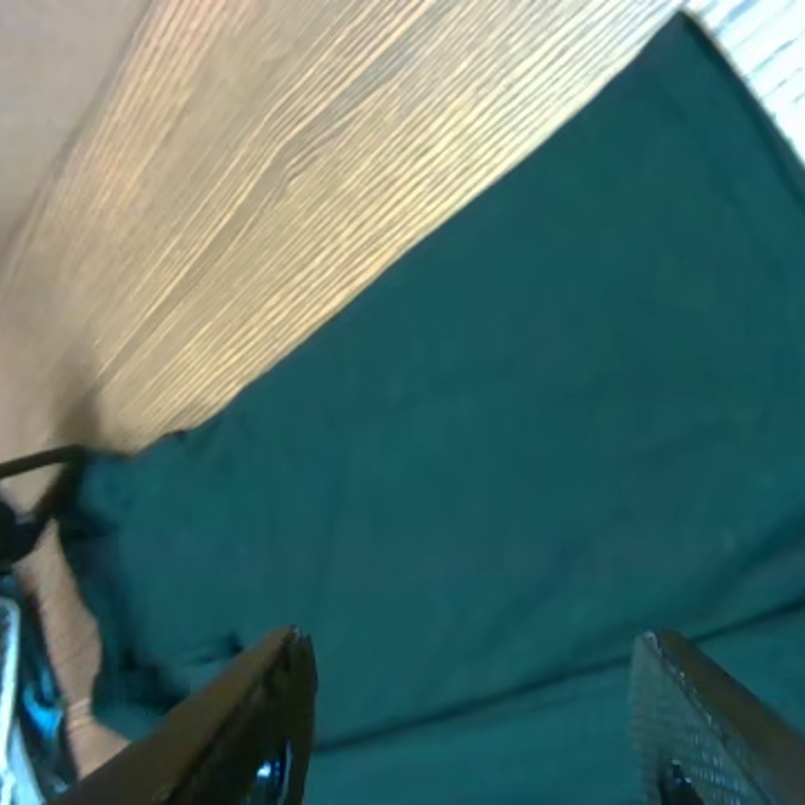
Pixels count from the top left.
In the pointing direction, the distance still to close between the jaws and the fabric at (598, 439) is 21.3 cm.
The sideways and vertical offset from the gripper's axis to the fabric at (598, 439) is 5.5 cm to the right and 7.8 cm down.
